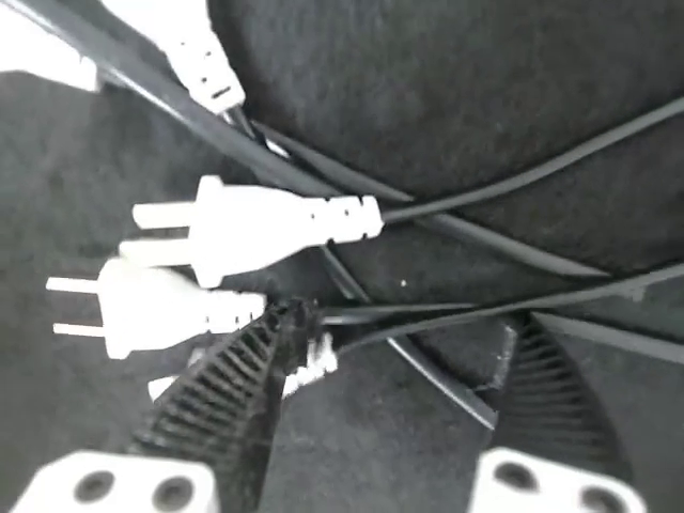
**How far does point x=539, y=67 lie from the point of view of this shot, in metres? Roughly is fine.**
Maybe 0.09m.

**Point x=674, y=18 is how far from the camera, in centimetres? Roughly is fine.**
Around 9cm.

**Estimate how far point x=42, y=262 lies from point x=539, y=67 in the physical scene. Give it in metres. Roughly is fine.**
0.12m or so.

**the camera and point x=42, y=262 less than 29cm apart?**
yep

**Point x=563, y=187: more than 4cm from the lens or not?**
yep

